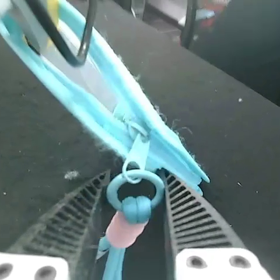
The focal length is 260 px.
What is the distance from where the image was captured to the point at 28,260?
7.7cm

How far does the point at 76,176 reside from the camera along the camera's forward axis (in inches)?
10.72

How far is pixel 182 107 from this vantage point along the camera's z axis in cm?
38.5

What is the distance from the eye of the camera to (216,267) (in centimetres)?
7.8

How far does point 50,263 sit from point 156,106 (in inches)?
12.45

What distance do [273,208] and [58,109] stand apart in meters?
0.276

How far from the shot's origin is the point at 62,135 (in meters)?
0.309

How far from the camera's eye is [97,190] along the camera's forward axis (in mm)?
119

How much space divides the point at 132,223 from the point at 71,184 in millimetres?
151

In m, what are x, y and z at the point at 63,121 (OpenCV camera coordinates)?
(-0.094, -0.023, 0.326)

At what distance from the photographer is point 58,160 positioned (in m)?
0.283

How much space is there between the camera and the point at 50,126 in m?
0.317

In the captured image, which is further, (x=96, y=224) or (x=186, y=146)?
(x=186, y=146)

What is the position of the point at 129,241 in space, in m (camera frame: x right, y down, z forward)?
(-0.006, 0.053, 0.140)

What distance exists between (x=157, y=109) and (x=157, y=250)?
197 millimetres

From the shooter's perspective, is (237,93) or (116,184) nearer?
(116,184)

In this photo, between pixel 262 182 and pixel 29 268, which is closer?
pixel 29 268
